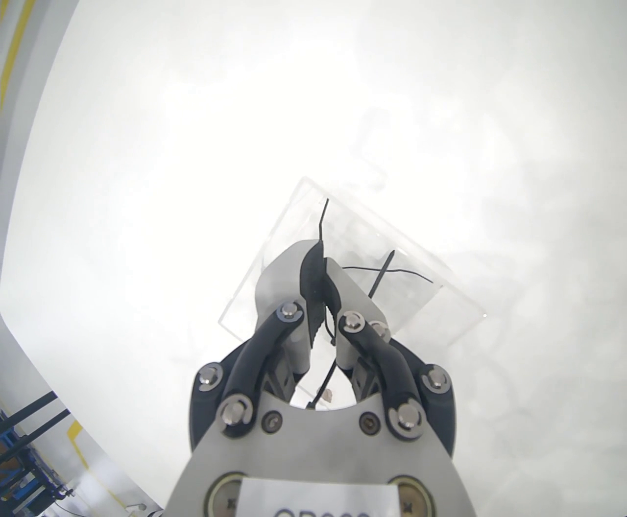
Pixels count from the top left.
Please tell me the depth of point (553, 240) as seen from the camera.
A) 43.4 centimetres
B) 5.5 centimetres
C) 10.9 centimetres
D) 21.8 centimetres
C) 10.9 centimetres
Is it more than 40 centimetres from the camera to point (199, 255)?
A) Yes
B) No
B) No
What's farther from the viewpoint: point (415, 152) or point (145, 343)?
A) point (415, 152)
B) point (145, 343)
B) point (145, 343)
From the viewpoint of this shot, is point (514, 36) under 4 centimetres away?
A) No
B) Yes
A) No
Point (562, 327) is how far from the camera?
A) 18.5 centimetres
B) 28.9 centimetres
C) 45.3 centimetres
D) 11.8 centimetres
D) 11.8 centimetres
